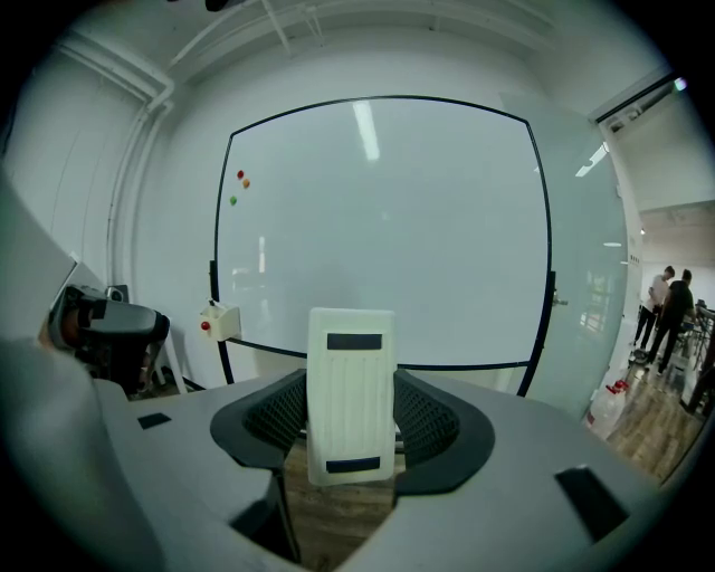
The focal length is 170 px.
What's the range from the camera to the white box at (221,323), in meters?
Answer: 0.50 m, roughly.
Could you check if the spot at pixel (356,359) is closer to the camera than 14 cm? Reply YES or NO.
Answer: YES
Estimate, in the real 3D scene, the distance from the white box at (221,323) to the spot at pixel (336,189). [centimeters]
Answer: 59 cm
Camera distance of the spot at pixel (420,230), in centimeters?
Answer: Its depth is about 43 cm.
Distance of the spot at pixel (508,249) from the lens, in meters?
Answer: Depth: 0.39 m.
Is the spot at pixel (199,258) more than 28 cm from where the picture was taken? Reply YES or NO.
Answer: YES
